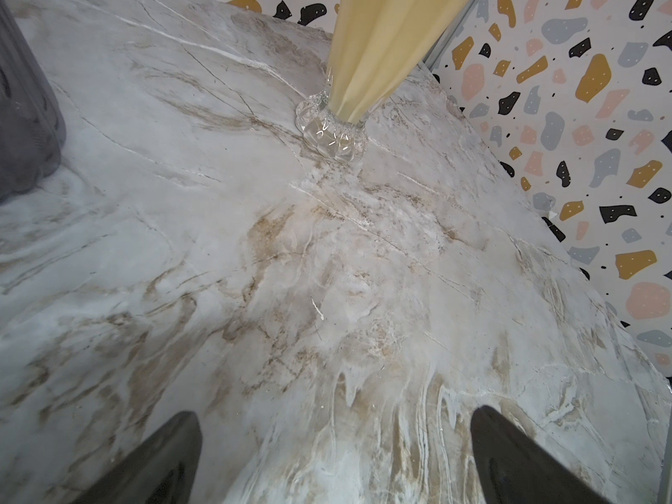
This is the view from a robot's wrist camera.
* **nearest to cam (pixel (164, 484)|pixel (509, 210)):** pixel (164, 484)
* **depth reading for pixel (247, 203):** 236 mm
* **pixel (346, 94) or pixel (195, 249) farther away:** pixel (346, 94)
* **range to pixel (489, 448):** 82 mm
* **estimated 3D distance, pixel (247, 203) to pixel (164, 484):** 190 mm
